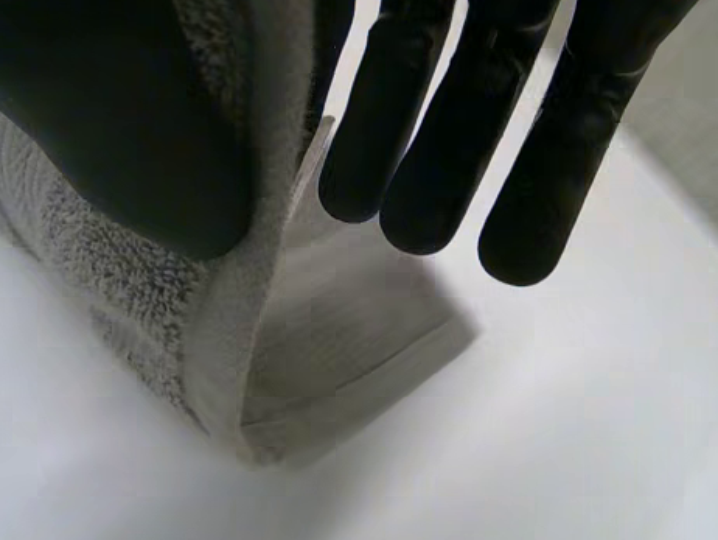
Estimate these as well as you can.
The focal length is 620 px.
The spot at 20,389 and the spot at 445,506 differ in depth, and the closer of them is the spot at 20,389.
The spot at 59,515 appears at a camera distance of 28.2 centimeters.
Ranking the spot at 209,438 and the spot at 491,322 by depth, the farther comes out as the spot at 491,322.
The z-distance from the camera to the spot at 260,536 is 31.4 centimeters.
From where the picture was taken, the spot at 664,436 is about 48.7 centimeters away.
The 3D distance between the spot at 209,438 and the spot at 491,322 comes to 25.0 centimeters.
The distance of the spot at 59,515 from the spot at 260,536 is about 9.8 centimeters.
